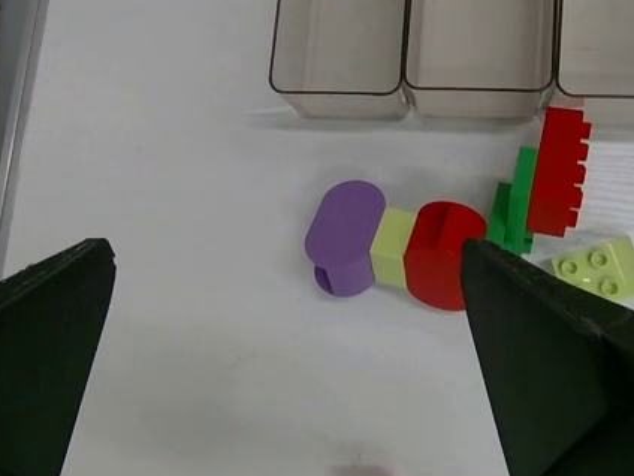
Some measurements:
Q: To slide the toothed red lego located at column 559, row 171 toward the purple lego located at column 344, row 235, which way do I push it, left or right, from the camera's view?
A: left
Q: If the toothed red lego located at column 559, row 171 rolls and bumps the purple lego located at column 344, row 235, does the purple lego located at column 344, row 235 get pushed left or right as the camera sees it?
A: left
